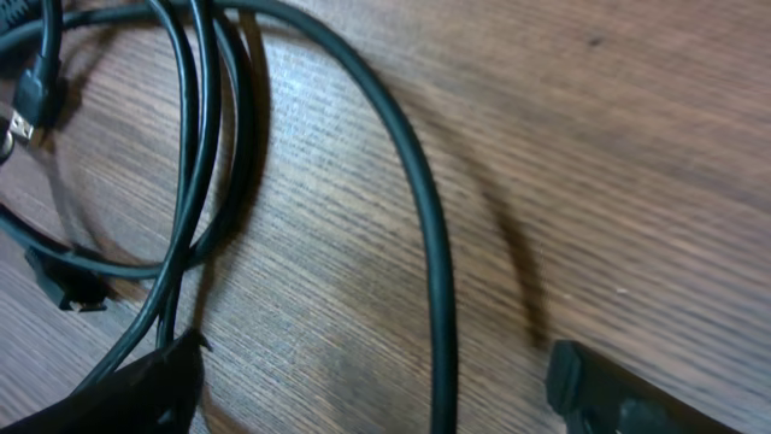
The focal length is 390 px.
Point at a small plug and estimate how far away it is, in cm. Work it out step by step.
Pixel: (74, 287)
Endpoints: (56, 304), (71, 266)
Size in the image = √((71 - 56)² + (304 - 266)²) = 41 px
Real size ≈ 1.6 cm
Distance = focal length × real size / size in the image = 390 × 1.6 / 41 = 15.2 cm
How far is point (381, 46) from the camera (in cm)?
12.0
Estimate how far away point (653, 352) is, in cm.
9.9
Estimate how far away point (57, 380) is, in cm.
16.1
